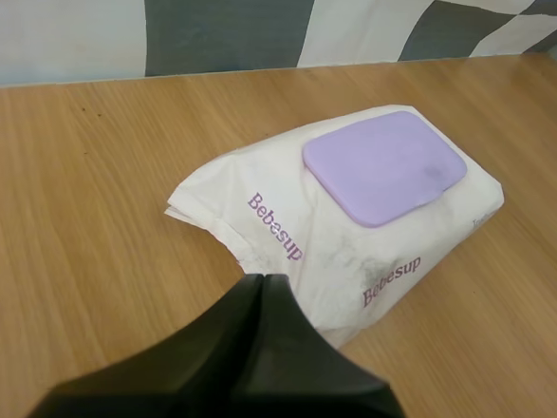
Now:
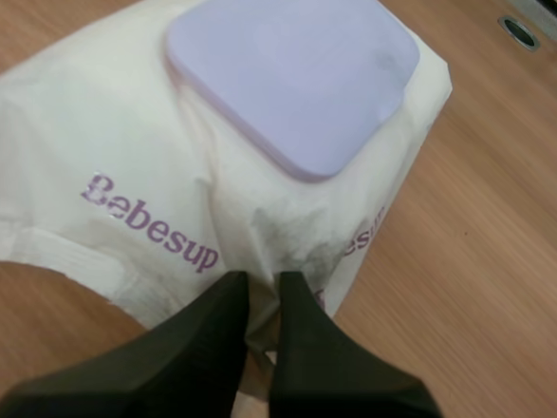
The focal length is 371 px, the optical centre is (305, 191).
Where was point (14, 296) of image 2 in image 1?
[205, 285]
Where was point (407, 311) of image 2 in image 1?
[443, 367]
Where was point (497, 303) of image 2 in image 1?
[531, 388]
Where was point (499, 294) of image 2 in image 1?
[535, 382]
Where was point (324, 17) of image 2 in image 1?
[407, 152]
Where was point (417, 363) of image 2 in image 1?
[442, 407]
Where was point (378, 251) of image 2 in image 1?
[428, 316]
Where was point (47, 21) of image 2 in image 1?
[241, 129]
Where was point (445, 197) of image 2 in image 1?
[499, 289]
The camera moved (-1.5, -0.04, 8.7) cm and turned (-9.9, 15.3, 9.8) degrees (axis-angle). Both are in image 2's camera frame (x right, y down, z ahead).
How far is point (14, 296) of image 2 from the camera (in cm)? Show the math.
Match in image 1: (205, 285)
Lens distortion: small
Corrected for the turn = (205, 285) rotated by (9.9, -15.3, -9.8) degrees = (108, 251)
Parallax in x = 108 - 14 = 94 px
Pixels from centre = 108 - 305 = -197 px
Depth = (focal length * move right - pixels from centre * move ahead) / parallax = (371 * (-1.5) - (-197) * 8.7) / 94 = (-556.5 - (-1713.9)) / 94 = 1157.4 / 94 = 12.3 cm
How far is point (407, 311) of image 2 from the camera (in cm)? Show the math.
Match in image 1: (443, 367)
Lens distortion: small
Corrected for the turn = (443, 367) rotated by (9.9, -15.3, -9.8) degrees = (353, 271)
Parallax in x = 353 - 407 = -54 px
Pixels from centre = 353 - 305 = 48 px
Depth = (focal length * move right - pixels from centre * move ahead) / parallax = (371 * (-1.5) - 48 * 8.7) / (-54) = (-556.5 - 417.6) / (-54) = -974.1 / (-54) = 18.0 cm
